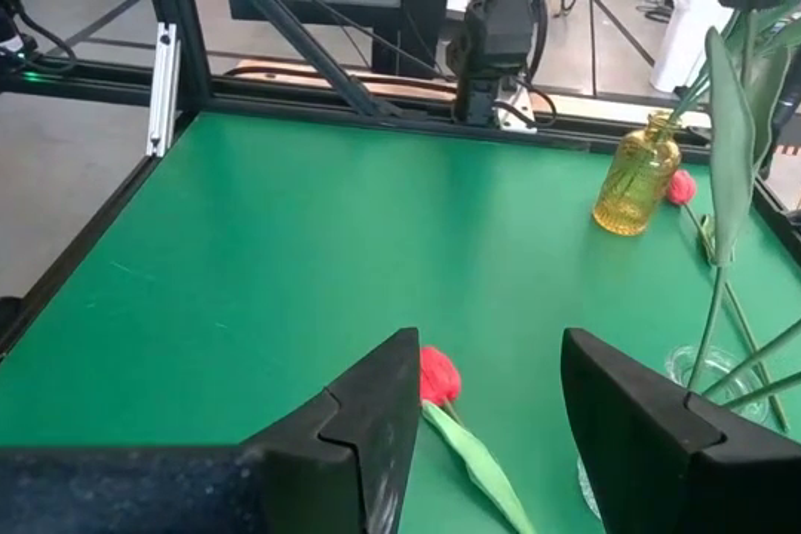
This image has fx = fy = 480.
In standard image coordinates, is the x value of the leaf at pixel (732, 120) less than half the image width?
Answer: No
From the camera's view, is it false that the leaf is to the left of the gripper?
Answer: Yes
